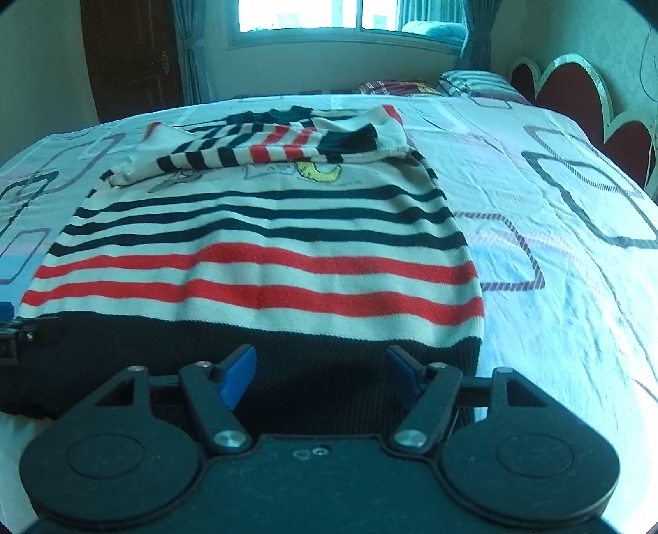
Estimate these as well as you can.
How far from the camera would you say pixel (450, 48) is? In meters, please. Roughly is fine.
1.55 m
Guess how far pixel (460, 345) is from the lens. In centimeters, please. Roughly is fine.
17 cm
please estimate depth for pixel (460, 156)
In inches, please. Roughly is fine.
15 in
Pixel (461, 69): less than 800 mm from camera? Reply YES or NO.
NO
